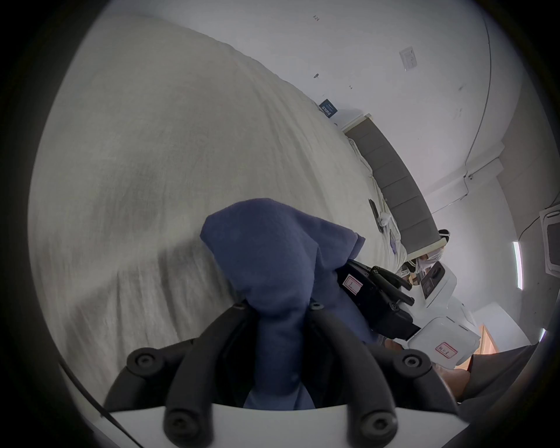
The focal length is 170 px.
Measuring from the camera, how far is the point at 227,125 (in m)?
0.170

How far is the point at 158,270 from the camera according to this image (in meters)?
0.075

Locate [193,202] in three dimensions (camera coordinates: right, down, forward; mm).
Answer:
(-62, -16, 108)

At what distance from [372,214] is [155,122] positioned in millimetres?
731

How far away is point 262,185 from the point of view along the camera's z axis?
0.564 ft

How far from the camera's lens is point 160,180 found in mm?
93

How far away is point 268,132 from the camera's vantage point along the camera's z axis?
0.236 meters

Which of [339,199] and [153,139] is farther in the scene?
[339,199]

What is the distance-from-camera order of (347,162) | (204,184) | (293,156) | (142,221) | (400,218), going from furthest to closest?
(400,218)
(347,162)
(293,156)
(204,184)
(142,221)

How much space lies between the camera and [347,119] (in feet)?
4.051

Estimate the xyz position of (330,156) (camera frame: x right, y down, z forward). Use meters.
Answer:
(0.154, -0.209, 0.465)

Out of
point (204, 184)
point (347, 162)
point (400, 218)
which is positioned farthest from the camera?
point (400, 218)

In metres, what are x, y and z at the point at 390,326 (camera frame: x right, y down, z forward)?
(0.110, 0.101, 0.121)

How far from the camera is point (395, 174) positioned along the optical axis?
958 millimetres

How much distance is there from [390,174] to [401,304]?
1167 mm

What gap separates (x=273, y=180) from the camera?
0.190 m

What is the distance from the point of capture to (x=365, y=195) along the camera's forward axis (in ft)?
2.158

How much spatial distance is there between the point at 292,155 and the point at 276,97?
0.258 metres

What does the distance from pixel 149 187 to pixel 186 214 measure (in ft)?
0.108

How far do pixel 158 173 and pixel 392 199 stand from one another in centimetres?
122.5

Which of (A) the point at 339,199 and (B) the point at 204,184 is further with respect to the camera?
(A) the point at 339,199

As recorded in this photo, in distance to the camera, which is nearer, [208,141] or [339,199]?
[208,141]

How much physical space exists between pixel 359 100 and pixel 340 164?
3.560 feet
